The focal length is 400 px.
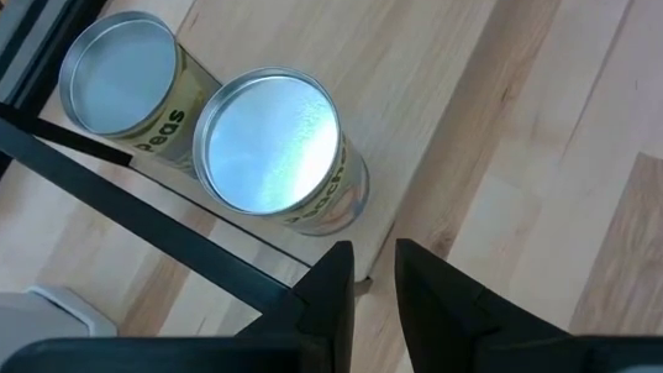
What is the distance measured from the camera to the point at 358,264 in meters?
0.251

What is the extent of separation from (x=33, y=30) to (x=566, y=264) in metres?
0.509

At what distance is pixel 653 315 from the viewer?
9.80 inches

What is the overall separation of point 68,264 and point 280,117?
287 millimetres

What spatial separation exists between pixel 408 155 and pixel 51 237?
325 millimetres

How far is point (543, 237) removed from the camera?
27.3 cm

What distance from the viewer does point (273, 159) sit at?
17.5 centimetres

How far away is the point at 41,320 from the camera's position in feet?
0.976

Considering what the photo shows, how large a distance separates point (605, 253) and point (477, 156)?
0.106m

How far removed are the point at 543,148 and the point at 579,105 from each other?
42 mm

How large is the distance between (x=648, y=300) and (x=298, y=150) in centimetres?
24.8

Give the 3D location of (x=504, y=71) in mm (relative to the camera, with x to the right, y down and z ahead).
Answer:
(133, -89, 304)

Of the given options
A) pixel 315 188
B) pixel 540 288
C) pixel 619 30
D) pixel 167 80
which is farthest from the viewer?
pixel 619 30

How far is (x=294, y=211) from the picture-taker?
0.172 metres

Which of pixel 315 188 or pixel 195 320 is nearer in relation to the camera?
pixel 315 188

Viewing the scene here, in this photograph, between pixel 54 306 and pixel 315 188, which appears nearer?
pixel 315 188

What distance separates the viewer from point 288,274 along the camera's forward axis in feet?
1.002

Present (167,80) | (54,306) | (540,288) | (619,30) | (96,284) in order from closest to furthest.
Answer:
(167,80)
(540,288)
(619,30)
(54,306)
(96,284)

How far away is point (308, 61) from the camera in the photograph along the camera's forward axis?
29.1 centimetres

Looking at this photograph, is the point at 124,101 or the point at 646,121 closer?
the point at 124,101

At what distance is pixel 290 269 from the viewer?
306 millimetres

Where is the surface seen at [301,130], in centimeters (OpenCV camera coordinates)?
(-1.3, -2.4, 17.4)

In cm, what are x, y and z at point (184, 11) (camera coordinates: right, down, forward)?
(-14.0, -16.7, 38.2)
